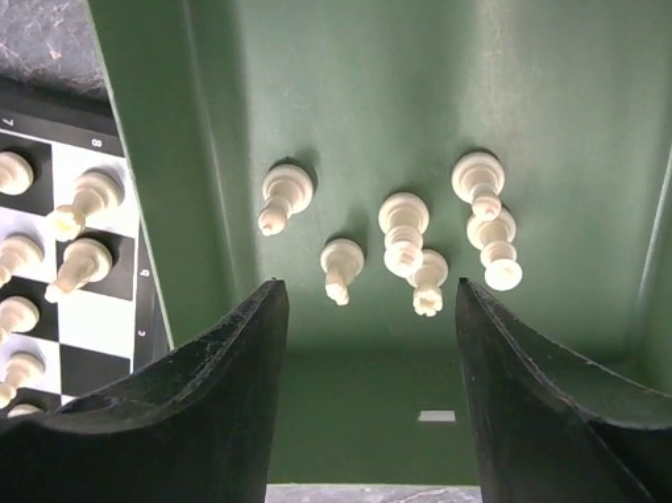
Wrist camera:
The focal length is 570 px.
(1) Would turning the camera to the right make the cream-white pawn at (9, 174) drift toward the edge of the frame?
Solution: Yes.
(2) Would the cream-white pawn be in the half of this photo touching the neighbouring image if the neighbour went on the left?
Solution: Yes.
